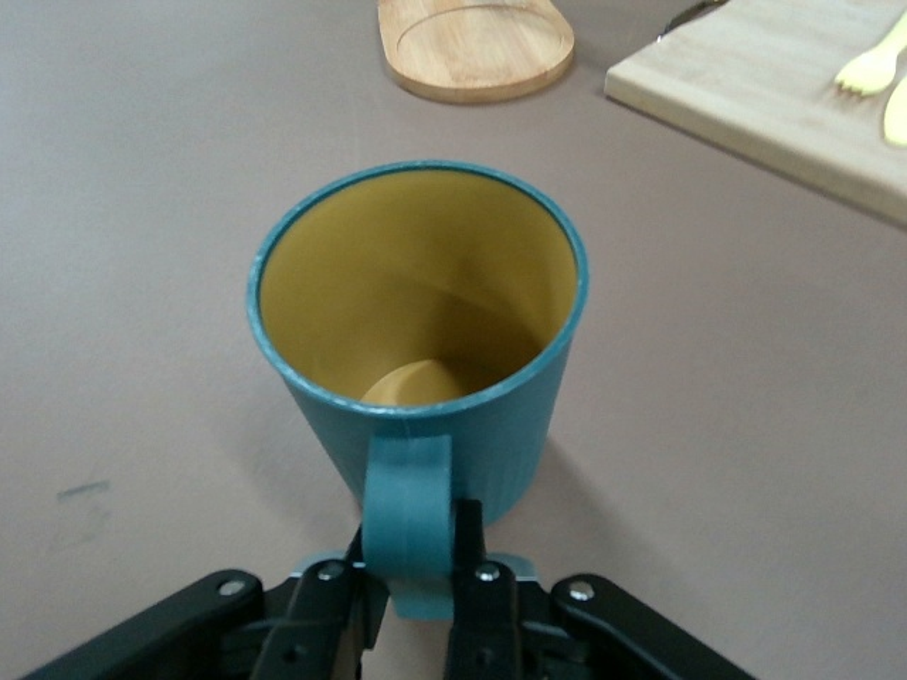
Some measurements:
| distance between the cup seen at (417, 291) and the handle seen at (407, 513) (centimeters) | 9 |
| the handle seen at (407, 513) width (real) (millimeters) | 18 |
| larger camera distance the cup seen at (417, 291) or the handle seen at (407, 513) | cup |
